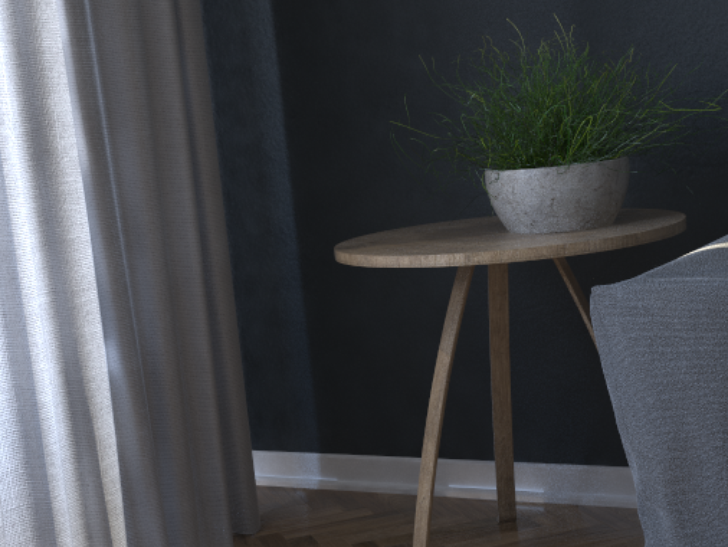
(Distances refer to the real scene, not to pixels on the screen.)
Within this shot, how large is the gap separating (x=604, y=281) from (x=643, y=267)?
82 mm

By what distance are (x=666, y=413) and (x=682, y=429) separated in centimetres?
3

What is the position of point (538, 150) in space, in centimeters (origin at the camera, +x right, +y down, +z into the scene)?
(28, -19, 206)

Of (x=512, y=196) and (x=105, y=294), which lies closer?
(x=512, y=196)

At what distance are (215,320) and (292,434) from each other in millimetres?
495

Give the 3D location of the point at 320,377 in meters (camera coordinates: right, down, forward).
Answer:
(-0.10, 0.24, 2.88)

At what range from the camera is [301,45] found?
277 centimetres

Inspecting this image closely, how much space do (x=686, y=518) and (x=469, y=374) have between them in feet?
3.67

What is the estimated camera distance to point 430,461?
2.15m

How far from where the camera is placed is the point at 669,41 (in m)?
2.43

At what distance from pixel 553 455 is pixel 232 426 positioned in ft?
2.18

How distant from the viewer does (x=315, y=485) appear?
2905 millimetres

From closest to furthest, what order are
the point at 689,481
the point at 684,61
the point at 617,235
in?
the point at 689,481 < the point at 617,235 < the point at 684,61

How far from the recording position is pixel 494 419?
248cm

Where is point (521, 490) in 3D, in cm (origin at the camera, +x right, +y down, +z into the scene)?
(33, 45, 269)

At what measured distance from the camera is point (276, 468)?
296cm

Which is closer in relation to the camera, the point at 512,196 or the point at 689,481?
the point at 689,481

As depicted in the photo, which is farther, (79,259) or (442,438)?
(442,438)

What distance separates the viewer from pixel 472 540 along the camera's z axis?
247 cm

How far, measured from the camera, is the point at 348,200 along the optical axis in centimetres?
277

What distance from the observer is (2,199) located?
1.99 meters

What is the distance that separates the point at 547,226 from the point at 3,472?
3.17 feet

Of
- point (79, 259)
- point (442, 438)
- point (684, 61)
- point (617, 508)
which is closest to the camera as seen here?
point (79, 259)
